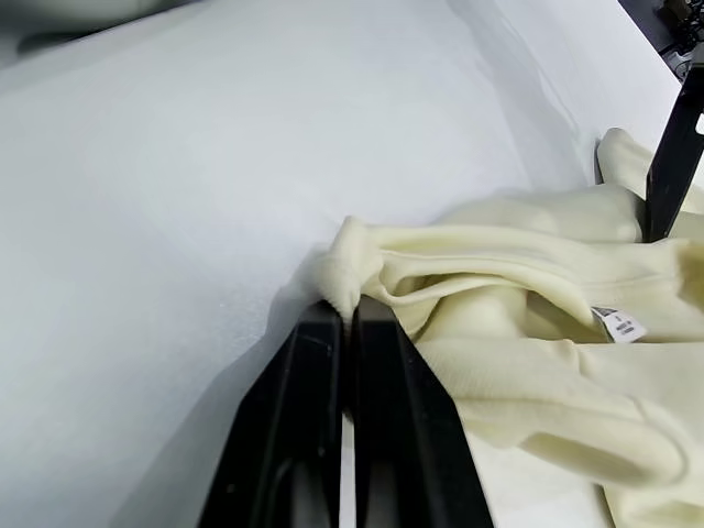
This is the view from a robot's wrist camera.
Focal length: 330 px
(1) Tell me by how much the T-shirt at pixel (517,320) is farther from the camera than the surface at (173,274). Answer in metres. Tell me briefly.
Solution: 0.026 meters.
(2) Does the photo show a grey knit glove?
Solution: No.
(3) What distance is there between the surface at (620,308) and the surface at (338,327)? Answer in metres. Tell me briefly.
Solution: Best guess: 0.132 meters.
